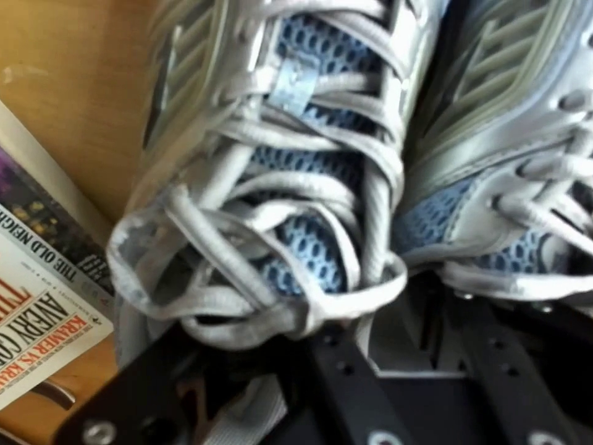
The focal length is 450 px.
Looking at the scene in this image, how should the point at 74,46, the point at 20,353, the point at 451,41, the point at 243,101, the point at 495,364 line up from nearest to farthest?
1. the point at 495,364
2. the point at 243,101
3. the point at 451,41
4. the point at 74,46
5. the point at 20,353

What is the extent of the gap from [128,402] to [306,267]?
0.05 m

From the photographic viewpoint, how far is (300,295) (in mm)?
108

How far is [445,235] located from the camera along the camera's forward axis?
12.9 centimetres

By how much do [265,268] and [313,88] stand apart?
0.153 feet

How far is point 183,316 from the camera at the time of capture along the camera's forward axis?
109 mm

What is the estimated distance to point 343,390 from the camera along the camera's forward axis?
0.08m

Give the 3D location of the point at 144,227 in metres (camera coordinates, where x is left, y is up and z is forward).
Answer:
(0.041, -0.001, 0.120)

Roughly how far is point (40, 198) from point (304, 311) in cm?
15.7

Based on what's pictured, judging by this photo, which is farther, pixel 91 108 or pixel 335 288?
pixel 91 108

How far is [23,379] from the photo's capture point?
0.24 meters

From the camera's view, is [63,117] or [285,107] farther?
[63,117]

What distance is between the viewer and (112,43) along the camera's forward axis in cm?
20.0

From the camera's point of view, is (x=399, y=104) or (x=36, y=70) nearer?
(x=399, y=104)

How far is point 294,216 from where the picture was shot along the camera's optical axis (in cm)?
11.3

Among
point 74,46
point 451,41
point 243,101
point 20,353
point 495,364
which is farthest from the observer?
point 20,353

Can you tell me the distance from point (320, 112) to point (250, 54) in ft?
0.07

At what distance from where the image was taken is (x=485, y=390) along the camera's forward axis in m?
0.09

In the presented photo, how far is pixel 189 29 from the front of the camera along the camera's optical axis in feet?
0.43

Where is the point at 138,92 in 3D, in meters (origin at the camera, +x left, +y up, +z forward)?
(0.075, 0.062, 0.211)

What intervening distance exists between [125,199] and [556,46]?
0.647 ft

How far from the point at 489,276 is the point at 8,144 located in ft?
0.66

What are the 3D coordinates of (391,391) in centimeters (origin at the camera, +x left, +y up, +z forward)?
(-1.9, -3.4, 9.1)
